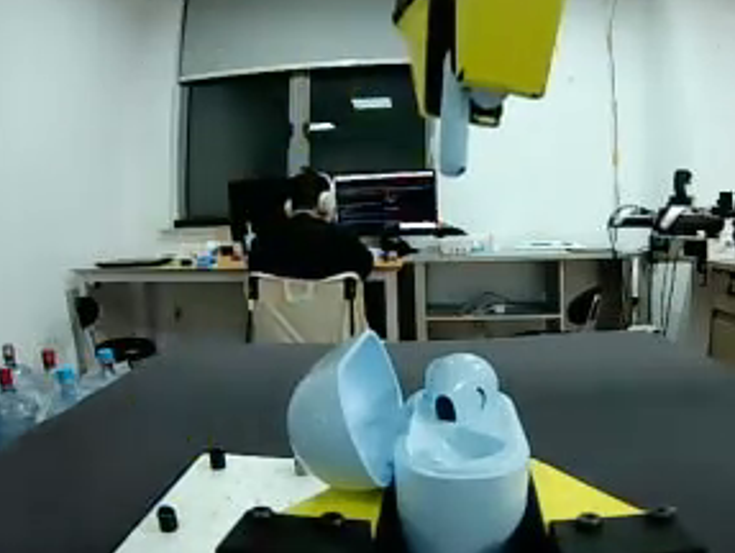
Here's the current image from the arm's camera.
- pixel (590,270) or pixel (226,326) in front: pixel (590,270)
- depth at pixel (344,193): 2.80 m
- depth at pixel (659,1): 2.58 m
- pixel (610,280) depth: 2.49 m
